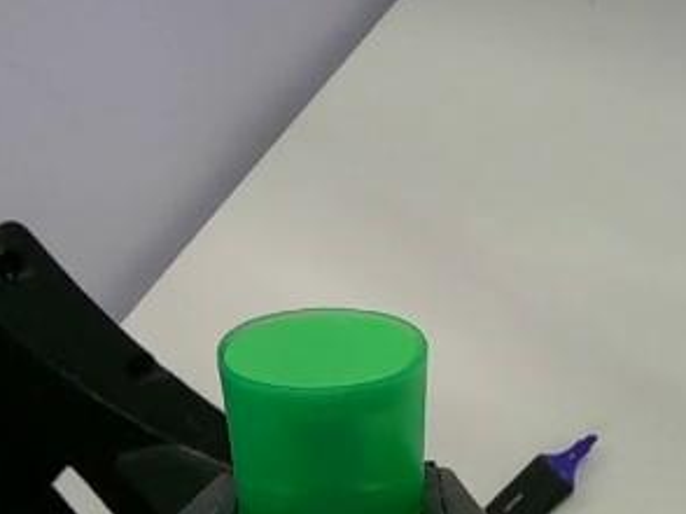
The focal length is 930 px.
Judging from the image, how far is the surface at (446, 288) from the surface at (85, 211)?
1) 0.168 metres
2) 0.536 metres
3) 0.300 metres
3
Say which is more distant from the camera: the surface at (85, 211) or the surface at (89, 452).
1) the surface at (89, 452)
2) the surface at (85, 211)
2
Camera-to-surface at (453, 17) range?
1) 0.363 metres
2) 0.735 metres
2
Distance from camera to the surface at (603, 17) minus distance to the surface at (169, 494): what is it?
1) 0.313 metres
2) 1.076 metres
3) 0.713 metres
4) 0.473 metres
4
Would the surface at (446, 288) be more than 0.9 metres from the camera in this shot?
1) Yes
2) No
2
Let me check the distance from the surface at (556, 174) to the surface at (603, 17).
1) 0.137 metres
2) 0.532 metres
3) 1.051 metres
4) 0.270 metres
1
Range to the surface at (556, 174)?
1) 0.585 metres
2) 0.117 metres
3) 0.342 metres
4) 0.201 metres
1
